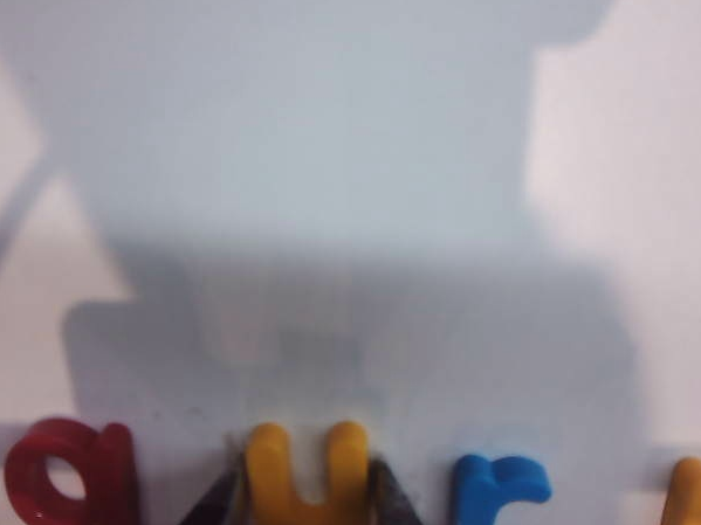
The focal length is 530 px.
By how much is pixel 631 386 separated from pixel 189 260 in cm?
7.9

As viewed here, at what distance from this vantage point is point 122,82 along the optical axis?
0.082 meters

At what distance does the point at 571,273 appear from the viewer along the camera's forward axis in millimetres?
87

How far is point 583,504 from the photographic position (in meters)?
0.101

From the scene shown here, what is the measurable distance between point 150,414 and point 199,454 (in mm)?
12

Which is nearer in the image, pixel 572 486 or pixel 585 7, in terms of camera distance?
pixel 585 7

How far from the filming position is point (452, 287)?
0.291 ft

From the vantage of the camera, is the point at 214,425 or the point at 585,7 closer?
the point at 585,7

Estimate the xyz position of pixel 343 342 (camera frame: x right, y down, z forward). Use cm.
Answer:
(-0.1, 1.4, 9.3)

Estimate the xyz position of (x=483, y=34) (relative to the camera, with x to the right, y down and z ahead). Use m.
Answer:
(0.019, -0.033, 0.076)

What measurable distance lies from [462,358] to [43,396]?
78 millimetres

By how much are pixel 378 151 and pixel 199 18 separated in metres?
0.032

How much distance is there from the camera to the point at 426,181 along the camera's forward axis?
0.083 m

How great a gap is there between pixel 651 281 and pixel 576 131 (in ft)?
0.092

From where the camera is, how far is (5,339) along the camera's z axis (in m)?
0.097

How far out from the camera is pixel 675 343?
0.294 feet

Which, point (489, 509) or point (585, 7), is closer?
point (585, 7)

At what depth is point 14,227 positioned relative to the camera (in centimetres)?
9.0

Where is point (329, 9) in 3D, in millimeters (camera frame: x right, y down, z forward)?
(-3, -36, 77)

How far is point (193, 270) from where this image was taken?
0.297 feet
